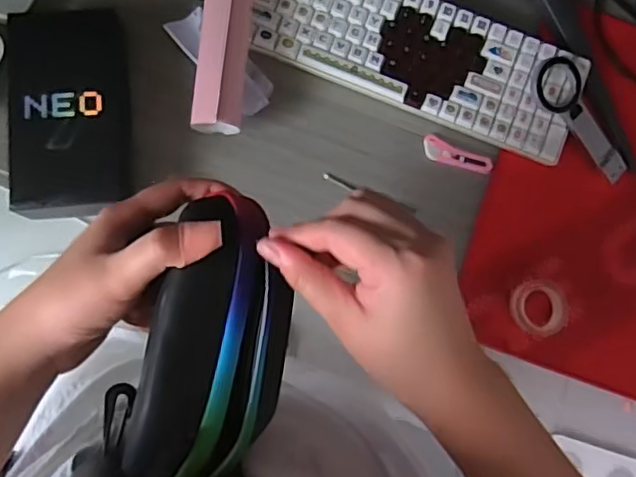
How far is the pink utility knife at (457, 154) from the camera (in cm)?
62.0
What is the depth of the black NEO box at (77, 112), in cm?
54.2
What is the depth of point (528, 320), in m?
0.593
